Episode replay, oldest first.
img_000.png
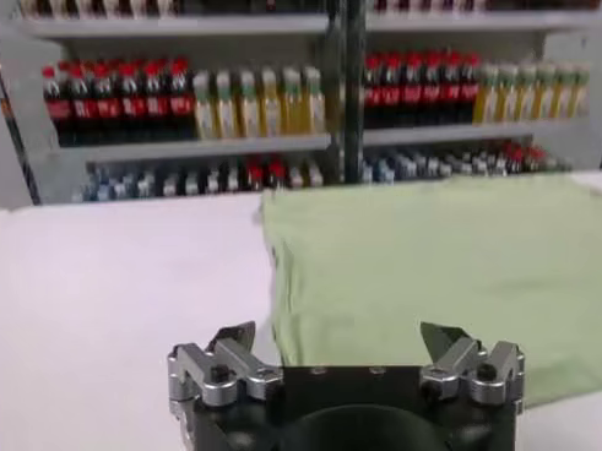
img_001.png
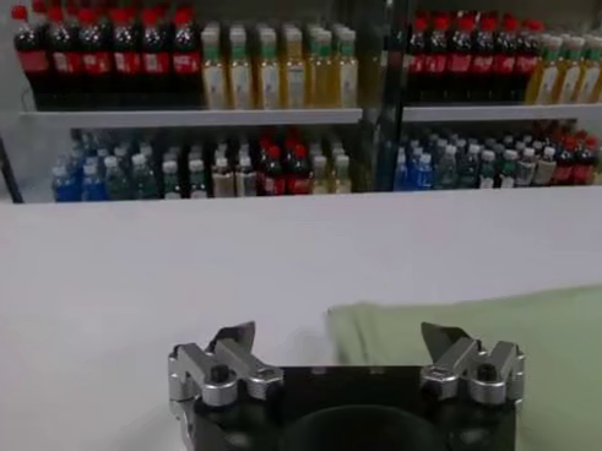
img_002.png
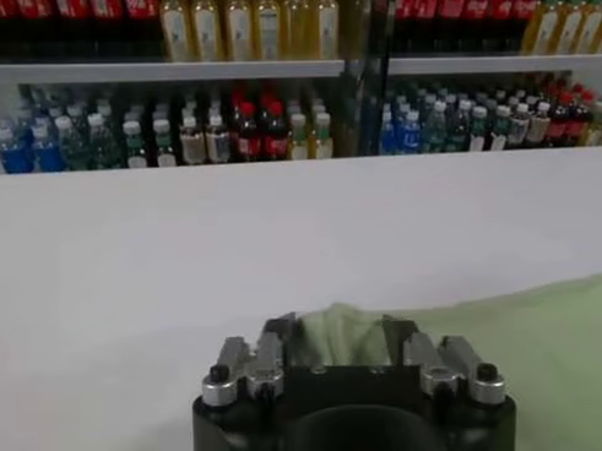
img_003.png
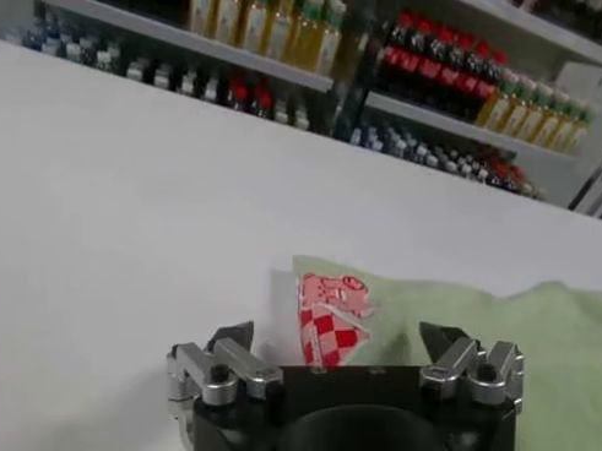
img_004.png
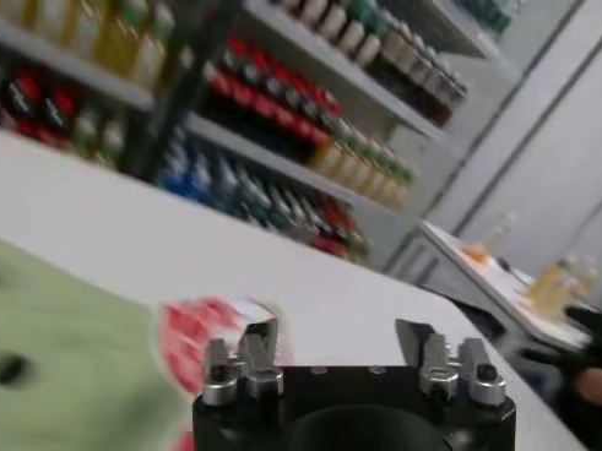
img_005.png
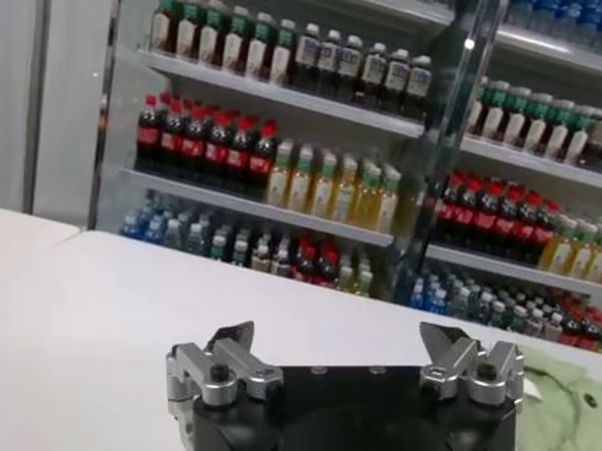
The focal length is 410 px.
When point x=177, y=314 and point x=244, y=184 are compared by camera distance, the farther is point x=244, y=184.
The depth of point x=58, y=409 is 295 mm.
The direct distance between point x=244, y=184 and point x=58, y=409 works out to 1058 mm.
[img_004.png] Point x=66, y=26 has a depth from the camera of 973 mm.
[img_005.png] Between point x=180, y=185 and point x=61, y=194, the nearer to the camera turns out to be point x=180, y=185.
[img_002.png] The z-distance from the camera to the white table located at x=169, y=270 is 277 mm.
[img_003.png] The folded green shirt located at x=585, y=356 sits 344 mm from the camera.
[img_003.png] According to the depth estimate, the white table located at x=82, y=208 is 290 mm from the camera.
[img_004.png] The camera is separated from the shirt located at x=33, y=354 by 233 mm.
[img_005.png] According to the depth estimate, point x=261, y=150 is 1284 mm from the camera.
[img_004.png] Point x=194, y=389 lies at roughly 275 mm from the camera.
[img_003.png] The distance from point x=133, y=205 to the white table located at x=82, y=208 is 35 mm.
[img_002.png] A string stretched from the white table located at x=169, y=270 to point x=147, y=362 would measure 73 mm.
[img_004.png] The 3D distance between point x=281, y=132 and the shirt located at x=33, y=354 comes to 1128 mm.
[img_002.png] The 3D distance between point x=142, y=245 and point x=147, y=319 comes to 72 mm.
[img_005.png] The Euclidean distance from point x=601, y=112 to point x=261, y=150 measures 1115 mm.
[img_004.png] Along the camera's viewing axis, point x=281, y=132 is 1296 mm out.
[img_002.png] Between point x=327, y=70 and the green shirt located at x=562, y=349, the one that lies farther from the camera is point x=327, y=70.
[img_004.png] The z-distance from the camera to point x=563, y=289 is 1079 mm.
